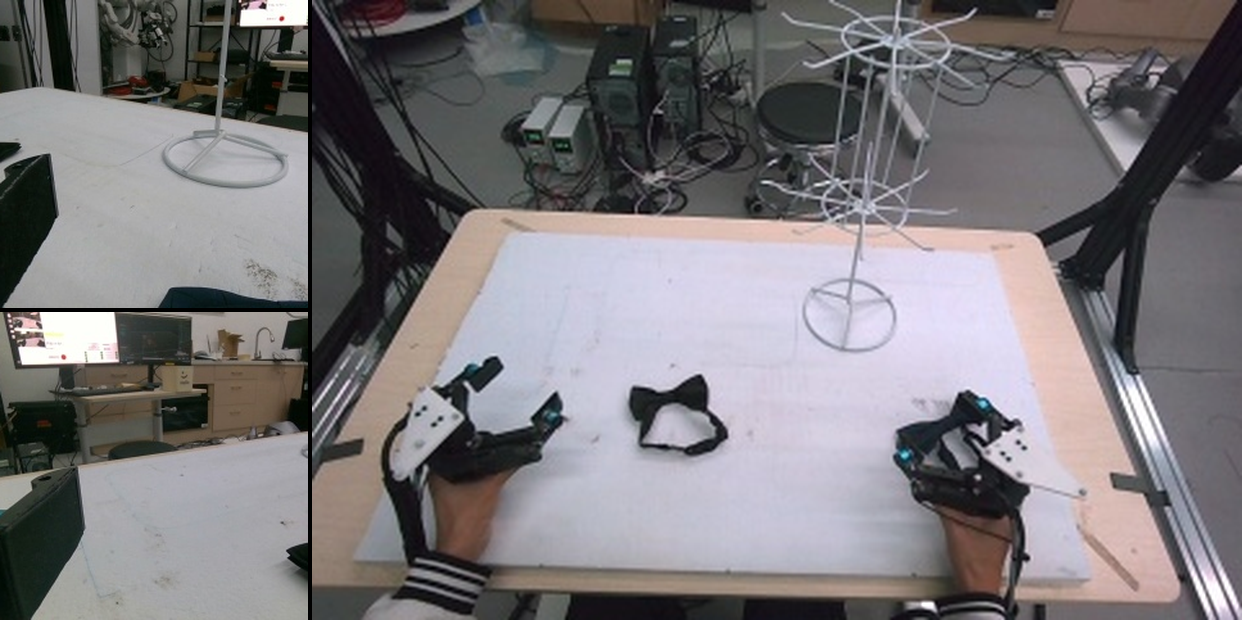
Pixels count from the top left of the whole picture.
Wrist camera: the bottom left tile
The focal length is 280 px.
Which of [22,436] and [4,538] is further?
[22,436]

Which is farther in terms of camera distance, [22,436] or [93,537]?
[22,436]

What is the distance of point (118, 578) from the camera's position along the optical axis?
19.2 centimetres

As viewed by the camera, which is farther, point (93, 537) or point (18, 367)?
point (18, 367)

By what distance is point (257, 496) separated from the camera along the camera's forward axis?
11.74 inches

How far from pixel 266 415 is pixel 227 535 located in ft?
10.352

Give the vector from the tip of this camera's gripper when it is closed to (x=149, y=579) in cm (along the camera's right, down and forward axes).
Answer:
(-2.4, 7.1, 7.8)

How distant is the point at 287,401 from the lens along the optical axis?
311.6 centimetres

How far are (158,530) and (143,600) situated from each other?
77mm

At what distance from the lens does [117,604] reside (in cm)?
17.1

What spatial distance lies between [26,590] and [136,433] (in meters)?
2.035

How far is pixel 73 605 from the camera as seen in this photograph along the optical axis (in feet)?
0.566

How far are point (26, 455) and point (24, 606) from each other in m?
1.617

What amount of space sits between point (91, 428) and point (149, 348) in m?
0.652

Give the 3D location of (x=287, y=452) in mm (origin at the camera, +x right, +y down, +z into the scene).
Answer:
(223, -23, 445)

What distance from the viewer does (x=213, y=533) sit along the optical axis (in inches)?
9.27

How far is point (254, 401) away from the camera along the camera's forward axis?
2956 millimetres

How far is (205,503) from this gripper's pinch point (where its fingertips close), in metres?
0.182

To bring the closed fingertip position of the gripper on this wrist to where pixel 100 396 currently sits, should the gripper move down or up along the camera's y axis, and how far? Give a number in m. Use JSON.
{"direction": "up", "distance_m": 0.364}

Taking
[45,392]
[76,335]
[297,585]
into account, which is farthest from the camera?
[45,392]

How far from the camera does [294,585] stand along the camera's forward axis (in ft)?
0.568

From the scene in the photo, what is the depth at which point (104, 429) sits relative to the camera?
1.901 m

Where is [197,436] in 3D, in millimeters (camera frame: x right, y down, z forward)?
(451, -299, 2853)

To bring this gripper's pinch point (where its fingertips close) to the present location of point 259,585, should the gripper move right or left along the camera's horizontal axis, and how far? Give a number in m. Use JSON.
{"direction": "right", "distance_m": 0.047}

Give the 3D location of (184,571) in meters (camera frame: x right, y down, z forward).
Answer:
(0.021, 0.074, 0.194)

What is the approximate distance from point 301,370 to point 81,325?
260.7 centimetres

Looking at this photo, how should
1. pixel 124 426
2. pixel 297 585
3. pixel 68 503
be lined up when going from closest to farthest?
pixel 68 503, pixel 297 585, pixel 124 426
